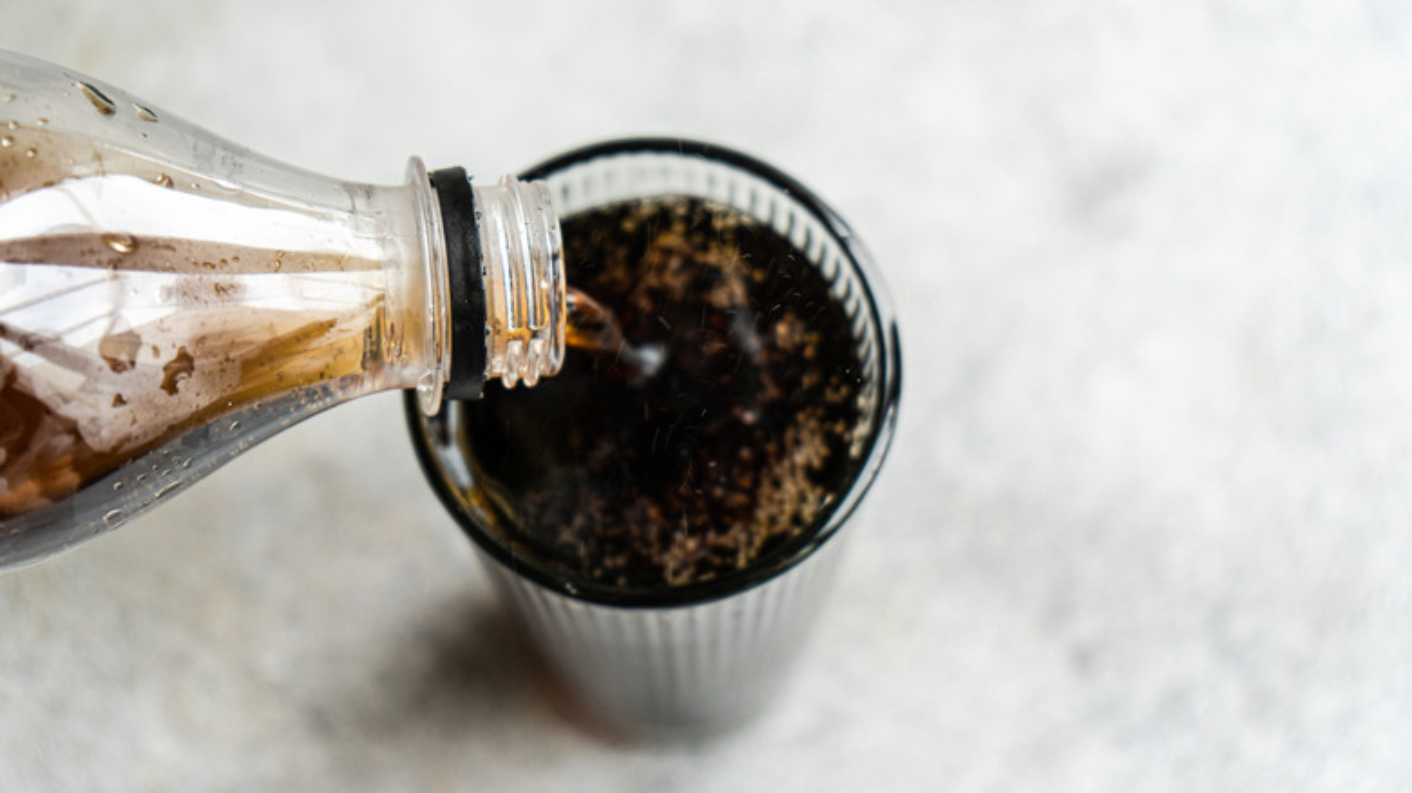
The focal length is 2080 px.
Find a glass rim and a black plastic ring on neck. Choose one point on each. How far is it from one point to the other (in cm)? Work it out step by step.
Glass rim: pixel (797, 544), depth: about 29.7 cm
Black plastic ring on neck: pixel (462, 283), depth: about 27.2 cm
Gap in the image plane: about 5.7 cm
Depth gap = 29.7 - 27.2 = 2.5 cm
Straight-line distance = sqrt(gap in the image plane^2 + depth gap^2) = sqrt(5.7^2 + 2.5^2) = 6.2 cm
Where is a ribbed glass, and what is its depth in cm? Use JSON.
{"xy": [728, 612], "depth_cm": 31.0}
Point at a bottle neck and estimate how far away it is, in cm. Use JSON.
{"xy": [496, 283], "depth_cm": 27.7}
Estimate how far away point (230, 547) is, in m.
0.398
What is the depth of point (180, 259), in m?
0.263
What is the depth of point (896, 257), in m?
0.415
